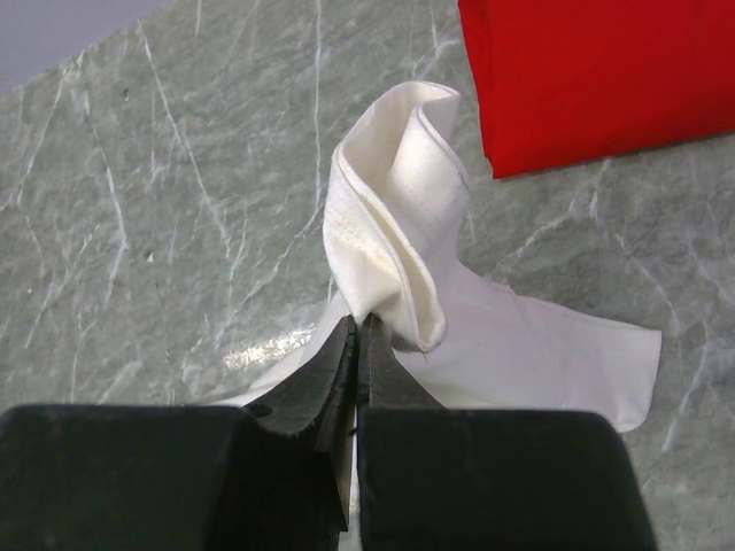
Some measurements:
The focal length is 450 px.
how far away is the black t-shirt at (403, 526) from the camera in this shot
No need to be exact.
not in this picture
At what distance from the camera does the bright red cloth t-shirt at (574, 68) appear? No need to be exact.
34 cm
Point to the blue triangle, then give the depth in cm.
no blue triangle in view
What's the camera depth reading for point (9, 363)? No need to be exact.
52 cm
